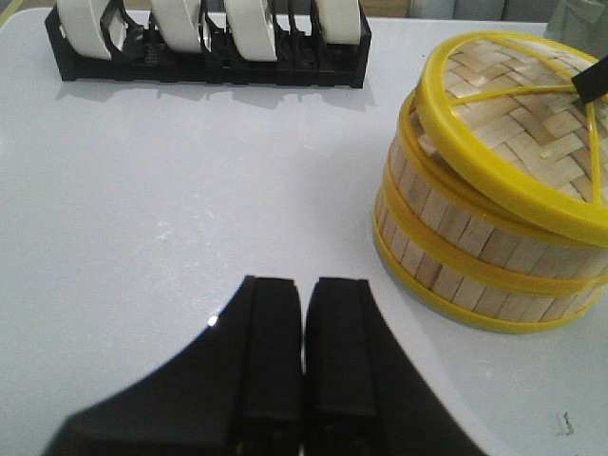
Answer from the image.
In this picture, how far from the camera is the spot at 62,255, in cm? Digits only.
41.5

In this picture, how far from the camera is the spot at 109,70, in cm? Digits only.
61.6

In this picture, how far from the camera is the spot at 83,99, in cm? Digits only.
59.2

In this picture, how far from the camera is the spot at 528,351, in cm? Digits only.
38.5

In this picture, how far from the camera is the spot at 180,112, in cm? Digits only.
58.8

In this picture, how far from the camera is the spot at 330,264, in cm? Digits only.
43.4

